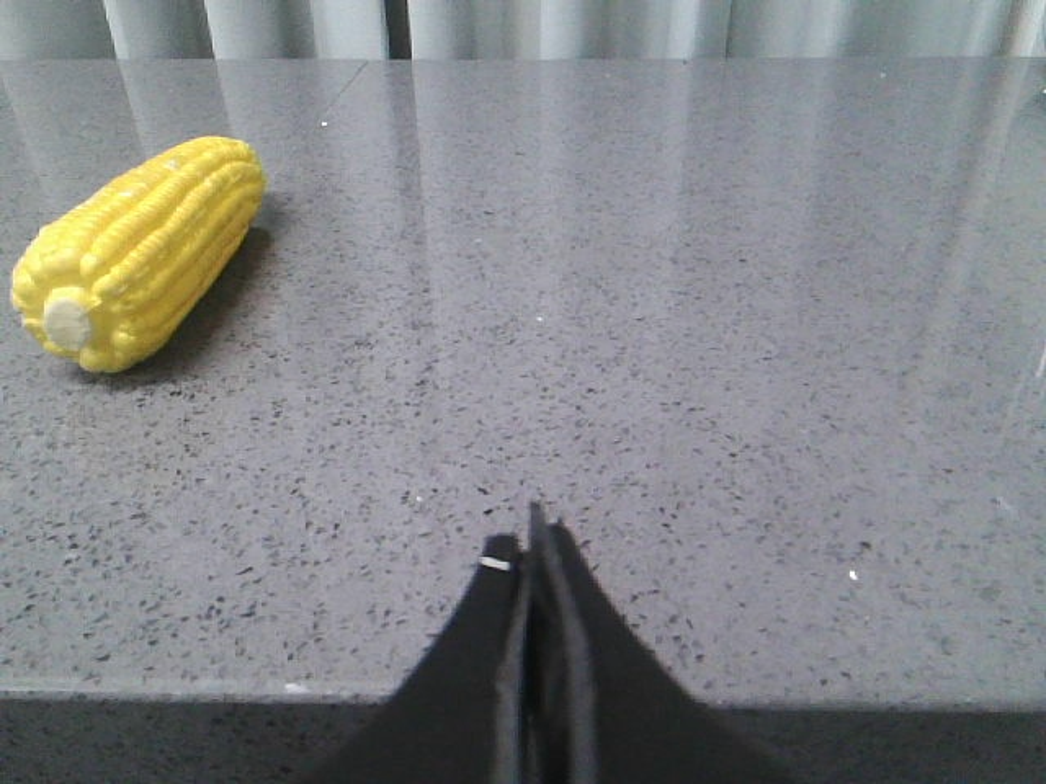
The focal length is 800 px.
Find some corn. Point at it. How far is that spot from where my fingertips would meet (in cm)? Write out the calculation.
Where the fingertips would meet: pixel (538, 593), depth ≈ 11.7 cm
Corn: pixel (110, 276), depth ≈ 24.9 cm
Ahead = object depth - fingertip depth = 24.9 - 11.7 = 13.2 cm
Right of the fingertips ≈ -12.8 cm
Down from the fingertips ≈ -6.2 cm
Straight-line distance = √(ahead² + right² + down²) = √(13.2² + (-12.8)² + (-6.2)²) = 19.4 cm
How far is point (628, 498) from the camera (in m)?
0.22
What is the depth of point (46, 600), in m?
0.19
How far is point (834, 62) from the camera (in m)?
0.68
